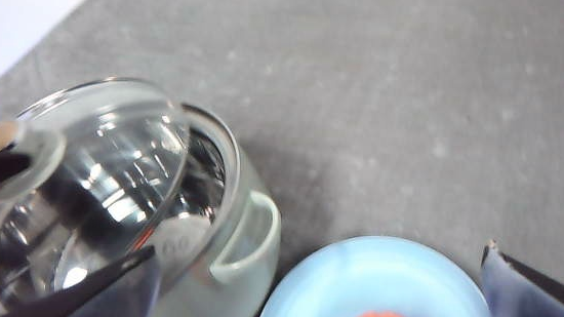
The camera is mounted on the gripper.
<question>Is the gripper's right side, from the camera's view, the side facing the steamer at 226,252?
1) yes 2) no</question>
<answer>2)</answer>
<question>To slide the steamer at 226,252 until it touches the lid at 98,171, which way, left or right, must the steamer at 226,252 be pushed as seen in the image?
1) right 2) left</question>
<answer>2)</answer>
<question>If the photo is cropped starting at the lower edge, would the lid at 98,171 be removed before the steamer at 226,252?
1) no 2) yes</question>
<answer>1)</answer>
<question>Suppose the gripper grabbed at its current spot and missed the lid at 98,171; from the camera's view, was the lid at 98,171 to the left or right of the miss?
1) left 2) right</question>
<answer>1)</answer>
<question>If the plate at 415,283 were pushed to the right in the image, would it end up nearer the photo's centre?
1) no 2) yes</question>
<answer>1)</answer>
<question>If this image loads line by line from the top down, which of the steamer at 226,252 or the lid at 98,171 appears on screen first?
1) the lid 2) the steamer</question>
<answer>1)</answer>
